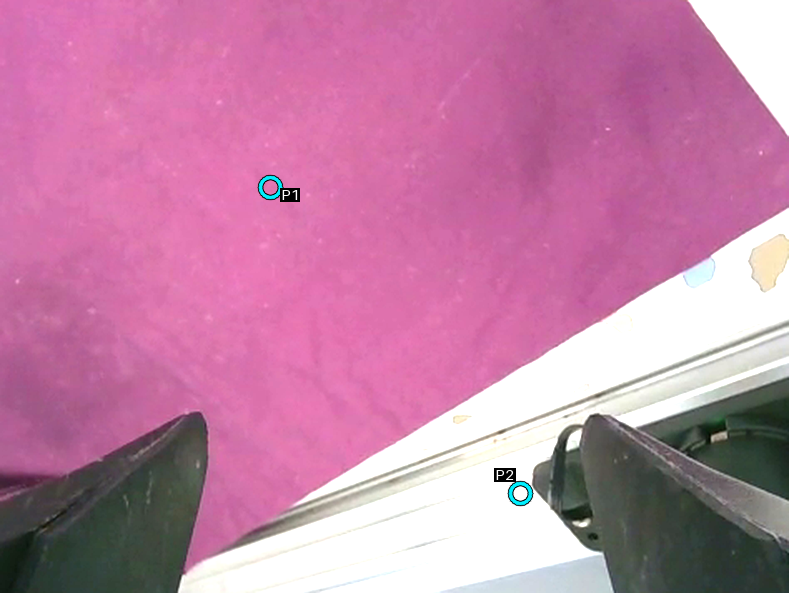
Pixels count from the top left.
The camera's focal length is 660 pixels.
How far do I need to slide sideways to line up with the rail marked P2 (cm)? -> right 7 centimeters
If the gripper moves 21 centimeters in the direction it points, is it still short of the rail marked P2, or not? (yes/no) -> no
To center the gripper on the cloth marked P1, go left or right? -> left
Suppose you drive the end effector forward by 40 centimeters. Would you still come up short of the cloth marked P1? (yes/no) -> no
